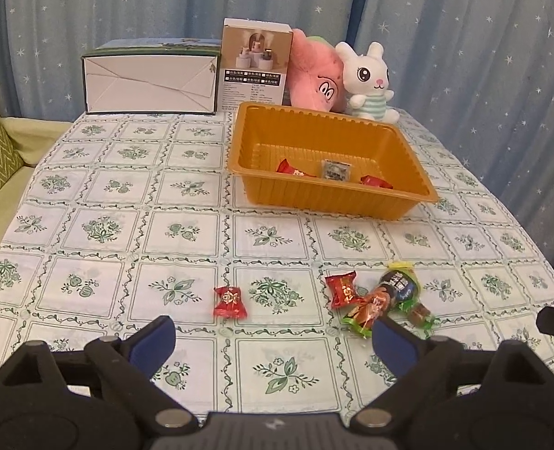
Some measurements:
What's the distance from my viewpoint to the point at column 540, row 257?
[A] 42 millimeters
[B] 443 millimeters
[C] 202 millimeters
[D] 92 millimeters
[B] 443 millimeters
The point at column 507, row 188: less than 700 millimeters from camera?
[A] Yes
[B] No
[B] No
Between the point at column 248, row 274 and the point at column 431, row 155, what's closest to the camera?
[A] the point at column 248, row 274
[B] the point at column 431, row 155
[A] the point at column 248, row 274
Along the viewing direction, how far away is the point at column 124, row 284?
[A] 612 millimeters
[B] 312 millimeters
[B] 312 millimeters
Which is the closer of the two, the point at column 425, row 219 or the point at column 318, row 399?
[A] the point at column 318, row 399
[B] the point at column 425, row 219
[A] the point at column 318, row 399
